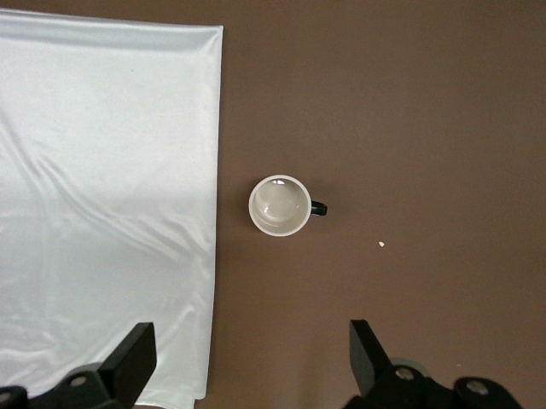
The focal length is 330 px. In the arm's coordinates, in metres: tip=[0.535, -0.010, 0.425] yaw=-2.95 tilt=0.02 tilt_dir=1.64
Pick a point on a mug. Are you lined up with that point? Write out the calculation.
Mug: pixel (279, 205)
Spot straight below the gripper: (267, 207)
Gap right in the picture: about 0.022 m
Gap up in the picture: about 0.002 m
Picture right, in the arm's axes = (cos(yaw), sin(yaw)) = (cos(-2.95), sin(-2.95)) = (-0.982, -0.190)
Picture up, in the arm's axes = (-sin(yaw), cos(yaw)) = (0.190, -0.982)
Move = gap right * picture right + gap up * picture up = 0.022 * (-0.982, -0.190) + 0.002 * (0.190, -0.982) = (-0.021, -0.006) m
New position = tip + move = (0.535, -0.010) + (-0.021, -0.006) = (0.514, -0.016) m
Length of the move = sqrt((-0.021)^2 + (-0.006)^2) = 0.022 m
Lined up (within 0.02 m)? 0.022 >= 0.02, so no
